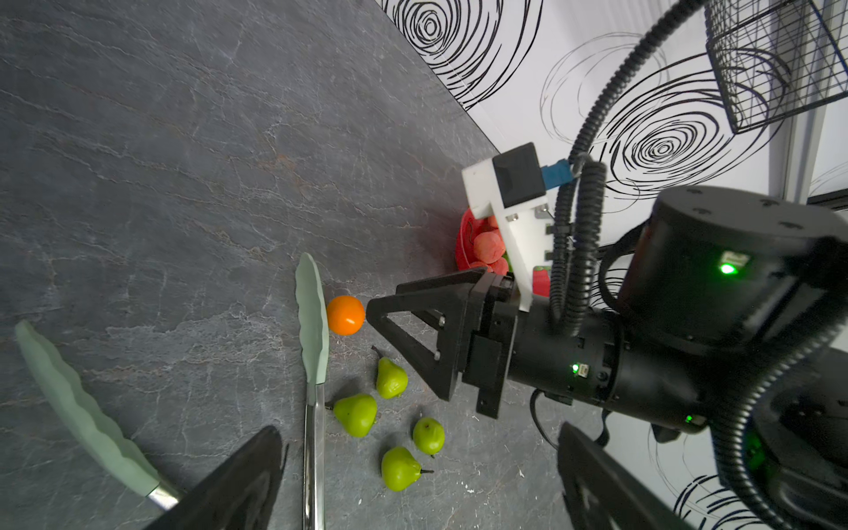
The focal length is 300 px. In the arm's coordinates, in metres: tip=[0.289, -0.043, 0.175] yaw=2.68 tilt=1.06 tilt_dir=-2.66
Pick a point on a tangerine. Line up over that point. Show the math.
Tangerine: pixel (345, 314)
Going straight down, the gripper lands at: (247, 402)
Error right in the image ~ 0.056 m
Error up in the image ~ 0.060 m
Image right, in the arm's axes = (cos(yaw), sin(yaw)) = (cos(2.68), sin(2.68)) = (-0.895, 0.445)
Image up, in the arm's axes = (-sin(yaw), cos(yaw)) = (-0.445, -0.895)
Move = error right * image right + error up * image up = 0.056 * (-0.895, 0.445) + 0.060 * (-0.445, -0.895) = (-0.077, -0.029) m
Goal = tip + move = (0.289, -0.043) + (-0.077, -0.029) = (0.212, -0.072) m
Distance to move = sqrt((-0.077)**2 + (-0.029)**2) = 0.082 m
Lined up before moving (within 0.02 m)? 0.082 >= 0.02, so no
